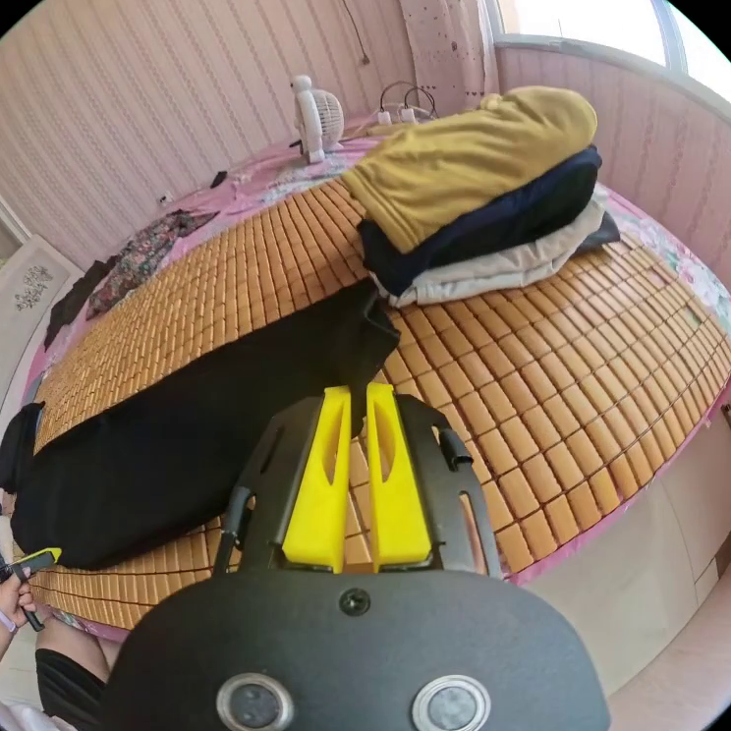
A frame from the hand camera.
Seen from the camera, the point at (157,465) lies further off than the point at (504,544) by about 10.0 cm.
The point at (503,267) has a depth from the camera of 28.4 cm.
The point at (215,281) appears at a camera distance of 49.2 cm.
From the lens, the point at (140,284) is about 65.9 cm away.
